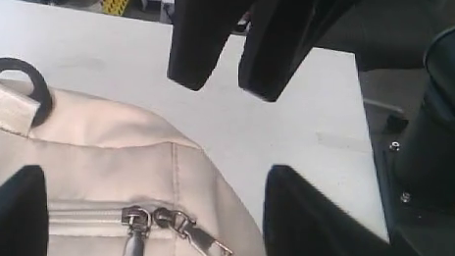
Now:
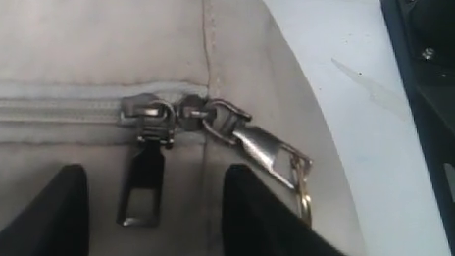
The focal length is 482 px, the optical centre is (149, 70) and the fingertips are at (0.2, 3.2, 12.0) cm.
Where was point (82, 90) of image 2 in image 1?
[103, 205]
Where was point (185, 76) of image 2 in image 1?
[160, 198]
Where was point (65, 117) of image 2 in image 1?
[92, 219]
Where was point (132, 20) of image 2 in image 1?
[130, 164]
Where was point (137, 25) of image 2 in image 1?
[132, 168]
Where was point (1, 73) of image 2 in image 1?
[60, 195]
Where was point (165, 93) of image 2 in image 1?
[147, 206]
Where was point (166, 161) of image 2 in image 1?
[145, 245]
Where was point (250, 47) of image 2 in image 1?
[199, 184]
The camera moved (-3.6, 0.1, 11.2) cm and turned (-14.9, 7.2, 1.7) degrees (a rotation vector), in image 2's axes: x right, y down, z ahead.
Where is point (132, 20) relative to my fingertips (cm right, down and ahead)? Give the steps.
Same point in image 1: (130, 164)
Lens distortion: small
Corrected for the turn = (130, 164) rotated by (14.9, -7.2, -1.7) degrees = (70, 39)
Parallax in x = 70 - 132 = -62 px
Pixels from centre = 70 - 149 = -79 px
Depth = (focal length * move right - pixels from centre * move ahead) / parallax = (482 * (-3.6) - (-79) * 11.2) / (-62) = (-1735.2 - (-884.8)) / (-62) = -850.4 / (-62) = 13.7 cm
Right of the camera = (x - centre x) * depth / focal length = (132 - 149) * 13.7 / 482 = -0.5 cm
Down from the camera = (y - centre y) * depth / focal length = (20 - 70) * 13.7 / 482 = -1.4 cm
From the fingertips = (right, down, depth) - fingertips = (-0.5, -1.4, 13.7) - (0.2, 3.2, 12.0) = (-0.7, -4.6, 1.7) cm
Between the fingers? no
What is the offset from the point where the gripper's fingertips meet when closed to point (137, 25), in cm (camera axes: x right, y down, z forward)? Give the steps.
Same point in image 1: (132, 168)
Lens distortion: small
Corrected for the turn = (132, 168) rotated by (14.9, -7.2, -1.7) degrees = (72, 43)
Parallax in x = 72 - 137 = -65 px
Pixels from centre = 72 - 149 = -77 px
Depth = (focal length * move right - pixels from centre * move ahead) / parallax = (482 * (-3.6) - (-77) * 11.2) / (-65) = (-1735.2 - (-862.4)) / (-65) = -872.8 / (-65) = 13.4 cm
Right of the camera = (x - centre x) * depth / focal length = (137 - 149) * 13.4 / 482 = -0.3 cm
Down from the camera = (y - centre y) * depth / focal length = (25 - 70) * 13.4 / 482 = -1.3 cm
From the fingertips = (right, down, depth) - fingertips = (-0.3, -1.3, 13.4) - (0.2, 3.2, 12.0) = (-0.5, -4.5, 1.4) cm
Between the fingers? no
